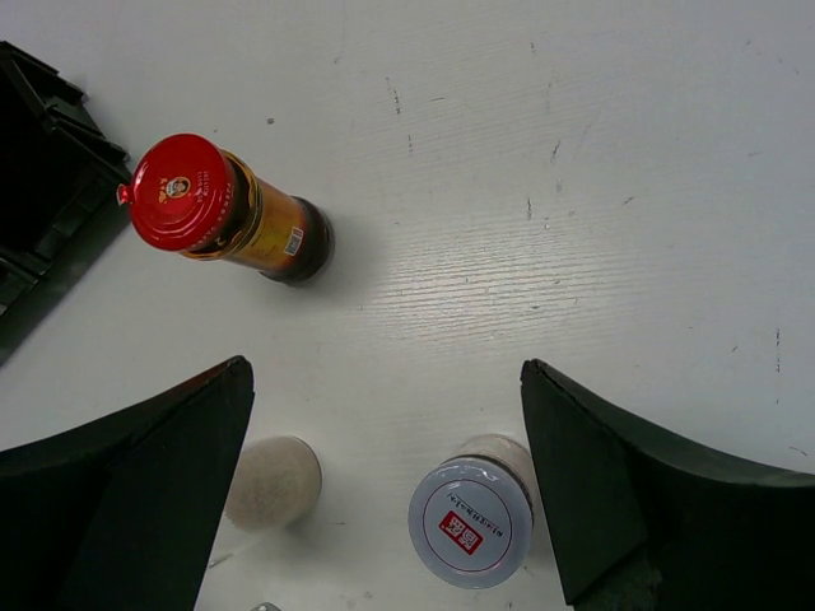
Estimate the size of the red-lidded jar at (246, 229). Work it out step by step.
Physical span ≈ 14.0 cm
Edge pixels: (136, 169), (319, 269)
Span in the image = √((319 − 136)² + (269 − 169)²) = 209 px
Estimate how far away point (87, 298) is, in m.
0.458
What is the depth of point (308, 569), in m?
0.369
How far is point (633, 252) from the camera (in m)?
0.322
